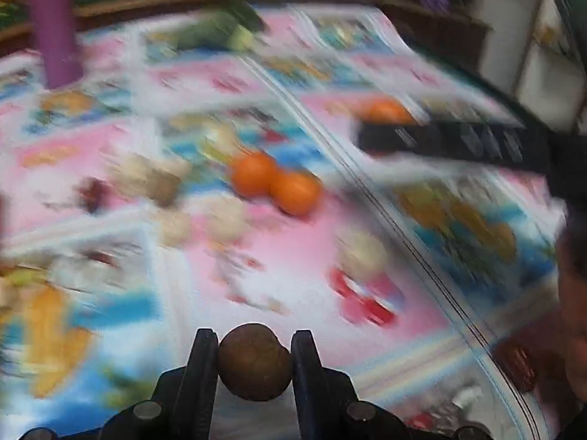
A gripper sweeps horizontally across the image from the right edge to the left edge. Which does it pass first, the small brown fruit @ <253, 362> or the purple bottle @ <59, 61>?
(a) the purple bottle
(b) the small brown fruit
b
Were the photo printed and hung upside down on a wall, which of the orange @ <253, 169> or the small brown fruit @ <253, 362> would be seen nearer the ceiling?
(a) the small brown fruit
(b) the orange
a
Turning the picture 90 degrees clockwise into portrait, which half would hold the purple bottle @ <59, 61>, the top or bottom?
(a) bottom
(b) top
b
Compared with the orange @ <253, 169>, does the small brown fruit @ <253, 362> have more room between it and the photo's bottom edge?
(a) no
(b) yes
a
